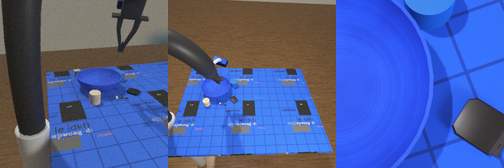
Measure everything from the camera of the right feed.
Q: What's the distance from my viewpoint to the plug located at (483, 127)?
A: approx. 0.283 m
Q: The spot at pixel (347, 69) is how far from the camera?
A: approx. 0.297 m
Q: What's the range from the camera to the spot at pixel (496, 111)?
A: approx. 0.285 m
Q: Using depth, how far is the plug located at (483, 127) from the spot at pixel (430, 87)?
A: approx. 0.071 m
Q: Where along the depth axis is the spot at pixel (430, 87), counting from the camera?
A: approx. 0.243 m
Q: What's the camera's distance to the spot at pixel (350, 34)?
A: approx. 0.298 m
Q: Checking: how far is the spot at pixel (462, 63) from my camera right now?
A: approx. 0.302 m
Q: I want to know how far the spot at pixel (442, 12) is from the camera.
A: approx. 0.270 m
